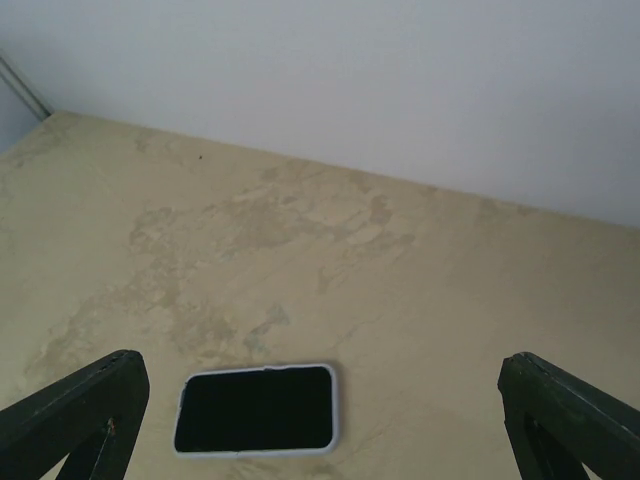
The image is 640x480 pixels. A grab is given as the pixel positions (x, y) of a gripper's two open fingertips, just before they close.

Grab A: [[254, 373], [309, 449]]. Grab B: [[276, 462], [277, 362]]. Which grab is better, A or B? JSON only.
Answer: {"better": "B", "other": "too_narrow"}

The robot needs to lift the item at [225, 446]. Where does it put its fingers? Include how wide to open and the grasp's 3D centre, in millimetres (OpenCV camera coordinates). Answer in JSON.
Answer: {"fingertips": [[252, 465], [261, 362]], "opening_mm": 90, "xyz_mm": [-58, 159, 359]}

